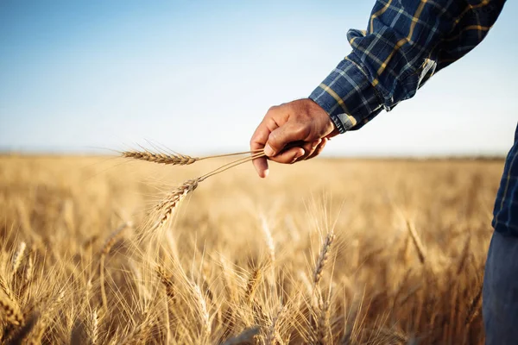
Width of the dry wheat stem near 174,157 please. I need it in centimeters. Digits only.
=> 1.3
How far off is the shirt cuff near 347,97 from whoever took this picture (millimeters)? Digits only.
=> 559
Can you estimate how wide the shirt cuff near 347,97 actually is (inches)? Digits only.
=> 3.3
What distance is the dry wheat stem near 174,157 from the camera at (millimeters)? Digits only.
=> 537
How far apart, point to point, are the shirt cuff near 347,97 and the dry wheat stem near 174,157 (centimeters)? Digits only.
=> 24.0
